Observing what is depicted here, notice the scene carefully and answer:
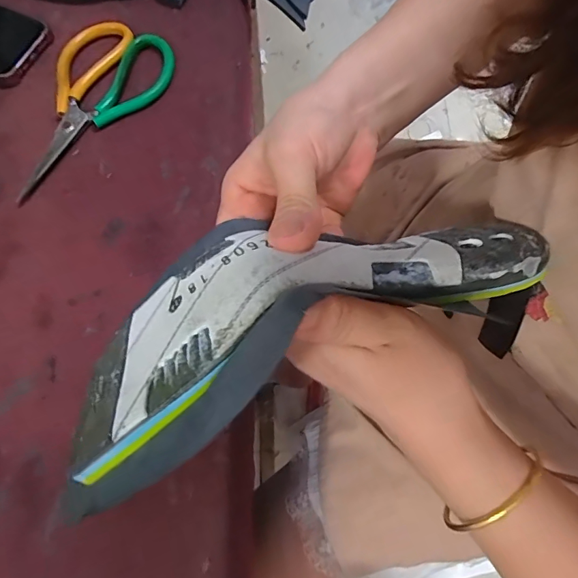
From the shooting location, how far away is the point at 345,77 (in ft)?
0.735

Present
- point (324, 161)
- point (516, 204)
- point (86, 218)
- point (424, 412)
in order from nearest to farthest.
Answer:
point (424, 412)
point (324, 161)
point (516, 204)
point (86, 218)

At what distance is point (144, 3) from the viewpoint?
41.6 cm

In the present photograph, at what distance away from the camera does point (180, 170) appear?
35.8cm

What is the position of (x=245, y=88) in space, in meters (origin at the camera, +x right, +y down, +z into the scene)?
(-0.042, -0.194, 0.400)

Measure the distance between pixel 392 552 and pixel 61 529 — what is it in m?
0.269

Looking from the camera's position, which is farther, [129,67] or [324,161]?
[129,67]

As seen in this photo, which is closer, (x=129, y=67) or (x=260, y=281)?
(x=260, y=281)

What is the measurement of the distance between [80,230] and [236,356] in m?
0.269

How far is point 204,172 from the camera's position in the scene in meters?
0.358

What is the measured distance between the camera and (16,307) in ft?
1.056

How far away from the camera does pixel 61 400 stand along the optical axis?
30.3cm

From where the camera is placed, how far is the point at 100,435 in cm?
15.1

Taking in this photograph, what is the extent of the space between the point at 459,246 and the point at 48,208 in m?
0.326

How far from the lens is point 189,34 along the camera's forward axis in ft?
1.324

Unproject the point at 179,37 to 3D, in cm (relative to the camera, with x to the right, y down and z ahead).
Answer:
(-10.7, -24.6, 40.3)

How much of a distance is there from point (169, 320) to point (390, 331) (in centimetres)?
9.3

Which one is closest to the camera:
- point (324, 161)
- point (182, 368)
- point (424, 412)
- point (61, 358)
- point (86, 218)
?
point (182, 368)

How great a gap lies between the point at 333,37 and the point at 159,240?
1203 millimetres

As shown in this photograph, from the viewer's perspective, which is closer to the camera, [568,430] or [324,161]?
[324,161]

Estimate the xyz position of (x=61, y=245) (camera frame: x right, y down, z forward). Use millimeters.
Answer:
(-189, -36, 342)

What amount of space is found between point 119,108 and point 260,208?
234 millimetres

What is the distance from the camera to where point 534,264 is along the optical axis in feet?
0.627
